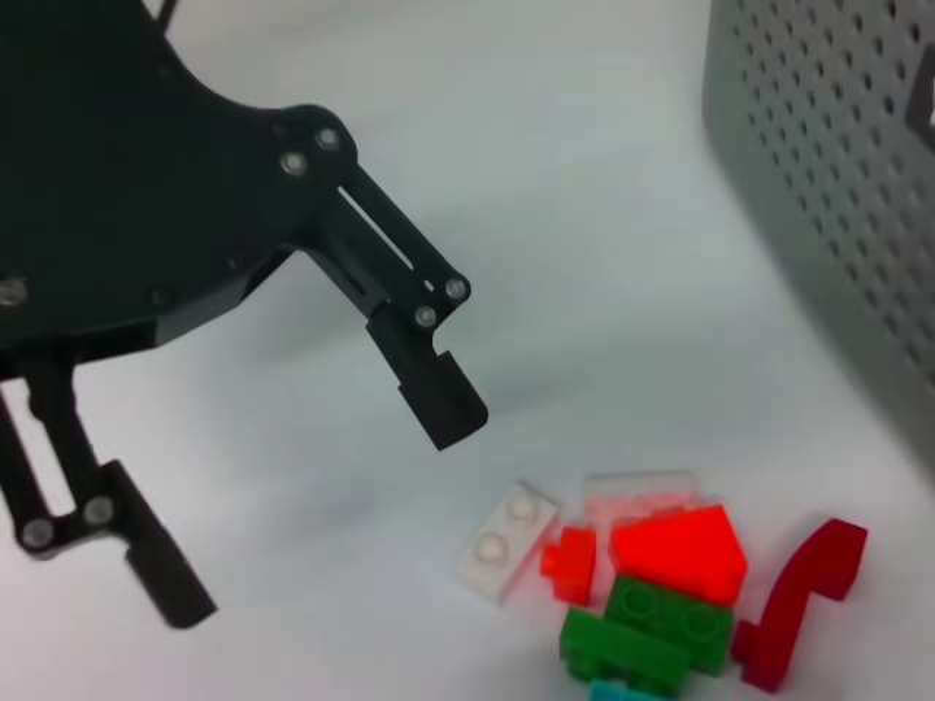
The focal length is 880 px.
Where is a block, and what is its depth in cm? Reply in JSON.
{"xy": [512, 536], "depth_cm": 24.7}
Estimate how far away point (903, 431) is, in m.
0.255
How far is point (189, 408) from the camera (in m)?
0.291
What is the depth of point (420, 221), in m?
0.335
